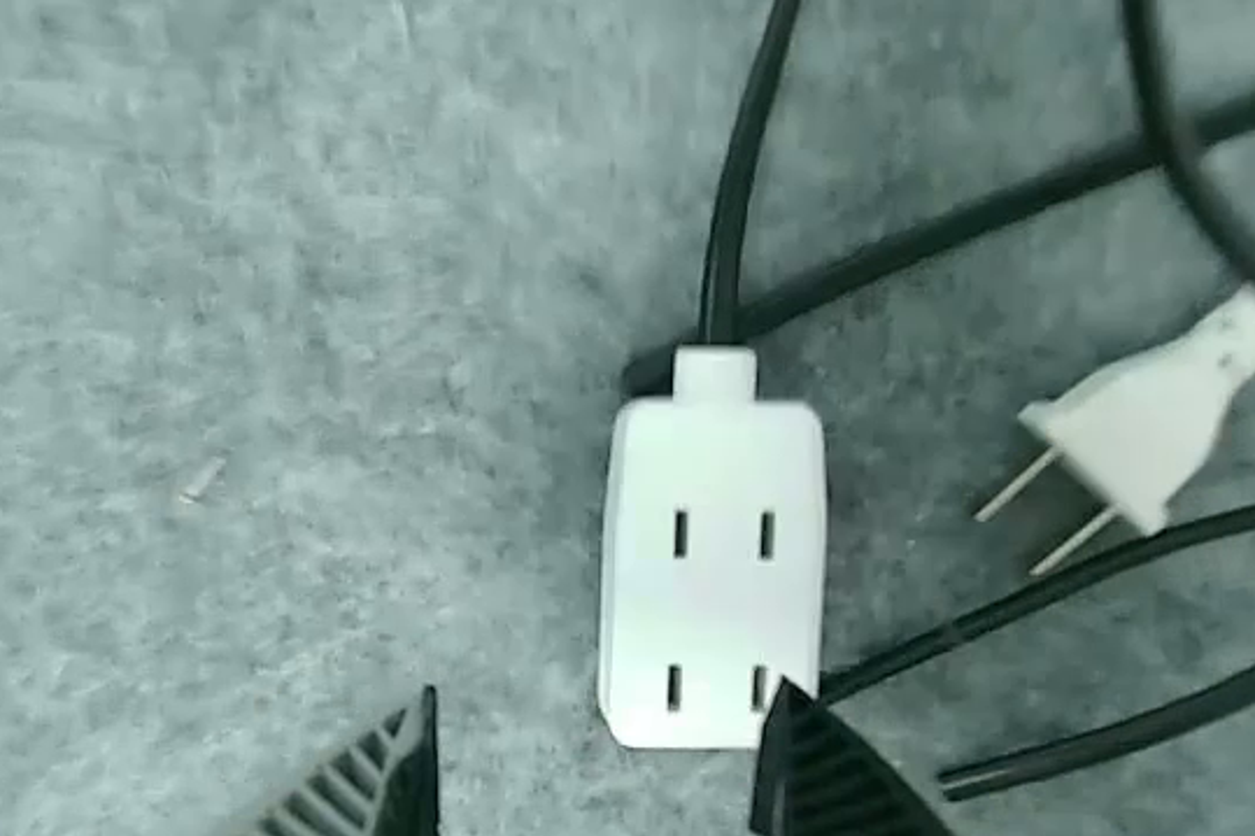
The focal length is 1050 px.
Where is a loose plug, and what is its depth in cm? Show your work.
Position in the image: (1137, 431)
Edge pixels: (1103, 366), (1174, 494)
Apparent span = √((1174 - 1103)² + (494 - 366)²) = 146 px
True span ≈ 2.1 cm
Depth = focal length × true span / apparent span = 1050 × 2.1 / 146 = 15.1 cm
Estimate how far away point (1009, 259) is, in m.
0.16
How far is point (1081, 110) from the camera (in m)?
0.15
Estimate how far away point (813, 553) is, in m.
0.14
